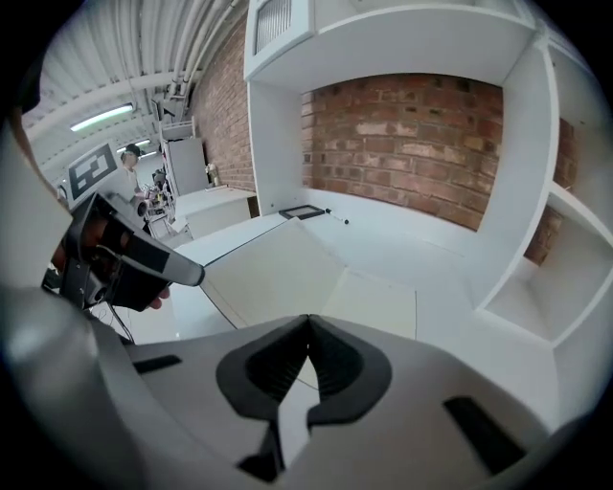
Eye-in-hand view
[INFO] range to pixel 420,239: 400 mm.
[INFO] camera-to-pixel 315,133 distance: 578 mm.
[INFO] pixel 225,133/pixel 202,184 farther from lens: Pixel 202,184.
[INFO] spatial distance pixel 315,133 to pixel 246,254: 666 mm.
